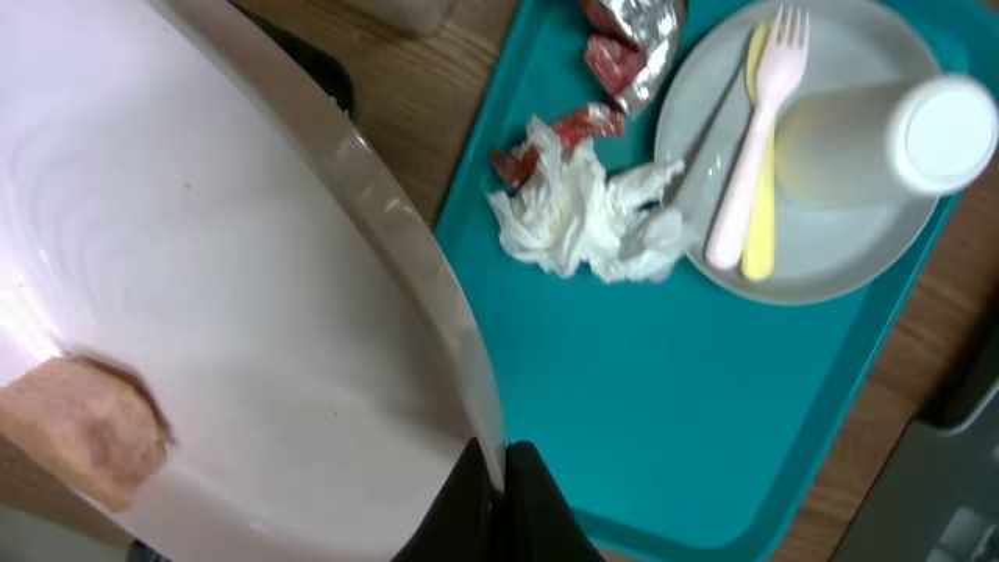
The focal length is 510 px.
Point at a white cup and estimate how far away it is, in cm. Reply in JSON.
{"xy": [885, 142], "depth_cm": 24.5}
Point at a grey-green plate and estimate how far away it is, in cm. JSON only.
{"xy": [840, 247], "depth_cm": 33.5}
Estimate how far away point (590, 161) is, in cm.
27.5
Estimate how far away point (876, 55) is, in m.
0.310
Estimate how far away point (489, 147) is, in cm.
31.6
